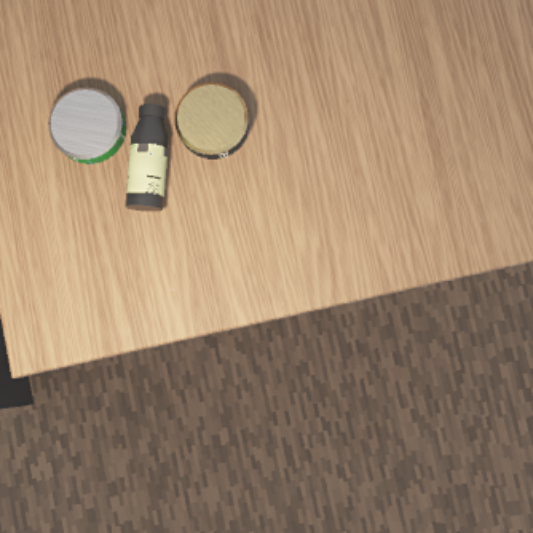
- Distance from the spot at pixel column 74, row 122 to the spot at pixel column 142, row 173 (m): 0.10 meters
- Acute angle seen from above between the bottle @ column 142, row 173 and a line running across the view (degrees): 86°
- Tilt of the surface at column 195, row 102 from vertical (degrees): 89°
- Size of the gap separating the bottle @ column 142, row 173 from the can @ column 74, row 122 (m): 0.01 meters
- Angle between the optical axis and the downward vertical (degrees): 7°
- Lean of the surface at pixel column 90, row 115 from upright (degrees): 90°
